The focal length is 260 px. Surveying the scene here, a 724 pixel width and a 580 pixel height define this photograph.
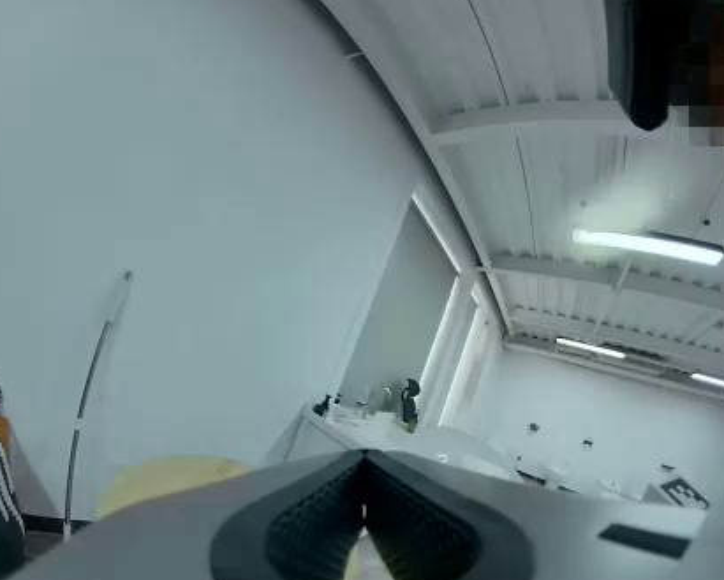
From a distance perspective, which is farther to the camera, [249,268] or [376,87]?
[376,87]

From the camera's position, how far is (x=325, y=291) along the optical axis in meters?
1.439

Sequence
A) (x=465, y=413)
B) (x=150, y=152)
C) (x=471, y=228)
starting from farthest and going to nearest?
(x=465, y=413) → (x=471, y=228) → (x=150, y=152)

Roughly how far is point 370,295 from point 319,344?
1.622ft

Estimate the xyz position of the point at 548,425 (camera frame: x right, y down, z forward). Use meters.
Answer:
(3.656, 2.560, 4.095)

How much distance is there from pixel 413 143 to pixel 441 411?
3.155 m

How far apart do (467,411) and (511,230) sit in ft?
10.440

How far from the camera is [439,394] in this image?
309.1 cm

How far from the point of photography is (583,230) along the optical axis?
5.395 ft

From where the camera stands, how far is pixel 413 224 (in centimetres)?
221.7

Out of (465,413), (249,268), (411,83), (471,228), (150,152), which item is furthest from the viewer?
(465,413)

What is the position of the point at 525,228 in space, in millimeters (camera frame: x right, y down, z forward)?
(1665, -666, 2464)

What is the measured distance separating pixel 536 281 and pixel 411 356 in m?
2.141

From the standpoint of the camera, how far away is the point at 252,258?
110.3cm

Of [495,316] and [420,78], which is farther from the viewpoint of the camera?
[495,316]

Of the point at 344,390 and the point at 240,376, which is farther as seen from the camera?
the point at 344,390

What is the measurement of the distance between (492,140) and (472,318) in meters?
2.500

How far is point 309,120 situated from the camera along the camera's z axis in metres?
1.218

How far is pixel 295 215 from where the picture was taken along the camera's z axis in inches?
48.89

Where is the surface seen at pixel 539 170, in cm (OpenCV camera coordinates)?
(137.3, -97.3, 179.1)

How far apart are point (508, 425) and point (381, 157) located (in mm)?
5301

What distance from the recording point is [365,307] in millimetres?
1709

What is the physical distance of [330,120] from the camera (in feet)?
4.308
